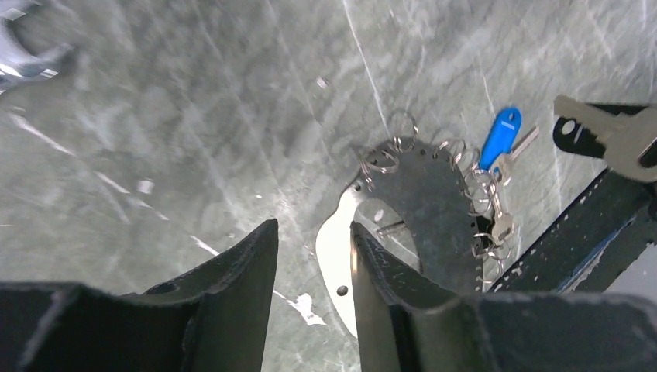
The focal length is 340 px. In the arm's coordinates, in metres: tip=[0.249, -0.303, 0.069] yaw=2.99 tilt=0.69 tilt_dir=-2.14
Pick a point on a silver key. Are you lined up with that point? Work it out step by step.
Silver key: pixel (626, 133)
Where the gripper would land, going straight down: (287, 192)
Error right in the image ≈ 0.105 m
Error up in the image ≈ 0.043 m
Image right, in the arm's axes = (cos(yaw), sin(yaw)) = (cos(2.99), sin(2.99)) = (-0.989, 0.151)
Image up, in the arm's axes = (-sin(yaw), cos(yaw)) = (-0.151, -0.989)
Move = error right × image right + error up × image up = 0.105 × (-0.989, 0.151) + 0.043 × (-0.151, -0.989) = (-0.110, -0.027) m
New position = tip + move = (0.249, -0.303) + (-0.110, -0.027) = (0.139, -0.330) m
Length of the move = √((-0.110)² + (-0.027)²) = 0.113 m
Lined up (within 0.02 m)? 0.113 ≥ 0.02, so no
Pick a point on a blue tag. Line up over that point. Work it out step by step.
Blue tag: pixel (507, 123)
Where the gripper would land, going straight down: (287, 192)
Error right in the image ≈ 0.157 m
Error up in the image ≈ 0.039 m
Image right, in the arm's axes = (cos(yaw), sin(yaw)) = (cos(2.99), sin(2.99)) = (-0.989, 0.151)
Image up, in the arm's axes = (-sin(yaw), cos(yaw)) = (-0.151, -0.989)
Move = error right × image right + error up × image up = 0.157 × (-0.989, 0.151) + 0.039 × (-0.151, -0.989) = (-0.161, -0.015) m
New position = tip + move = (0.249, -0.303) + (-0.161, -0.015) = (0.088, -0.318) m
Length of the move = √((-0.161)² + (-0.015)²) = 0.162 m
Lined up before moving (within 0.02 m)? 0.162 ≥ 0.02, so no
